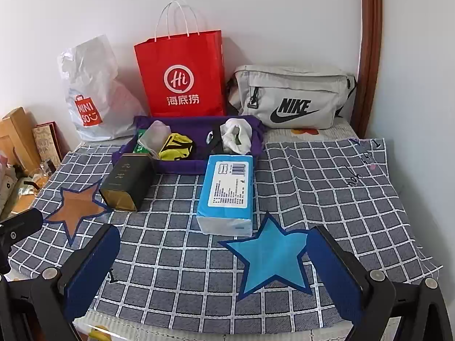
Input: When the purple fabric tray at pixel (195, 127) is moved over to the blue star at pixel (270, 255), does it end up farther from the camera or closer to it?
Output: Closer.
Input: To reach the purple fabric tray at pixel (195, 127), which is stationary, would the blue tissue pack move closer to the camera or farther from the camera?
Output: Farther.
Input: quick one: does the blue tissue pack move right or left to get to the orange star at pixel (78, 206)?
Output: Left.
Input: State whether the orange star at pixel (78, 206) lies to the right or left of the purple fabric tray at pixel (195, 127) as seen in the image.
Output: Left.
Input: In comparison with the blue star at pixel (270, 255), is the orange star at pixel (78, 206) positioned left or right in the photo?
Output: Left.
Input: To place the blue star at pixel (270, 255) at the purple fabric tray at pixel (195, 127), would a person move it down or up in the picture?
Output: Up.
